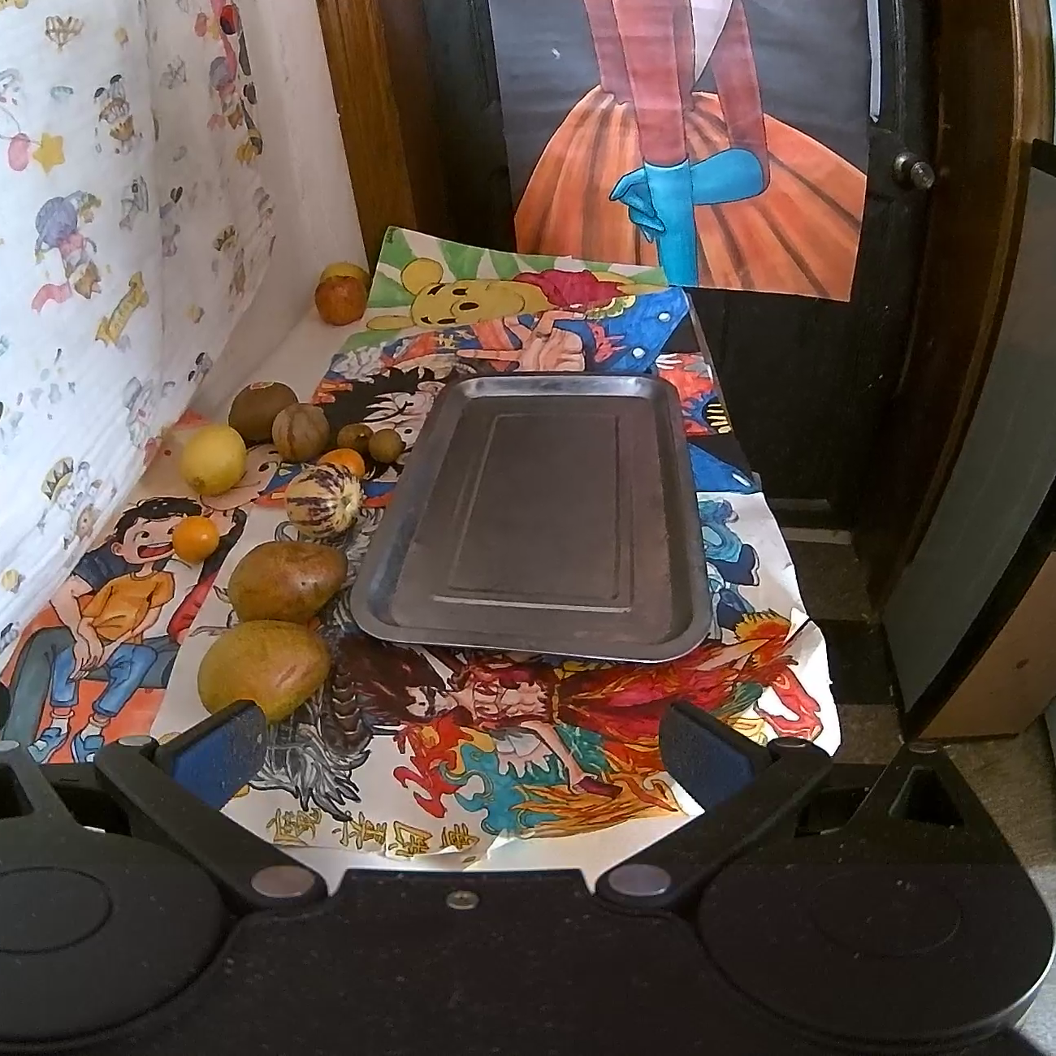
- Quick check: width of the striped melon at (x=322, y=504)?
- 0.05 meters
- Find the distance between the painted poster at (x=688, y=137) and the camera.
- 0.70 meters
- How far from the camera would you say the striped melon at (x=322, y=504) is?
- 0.38 meters
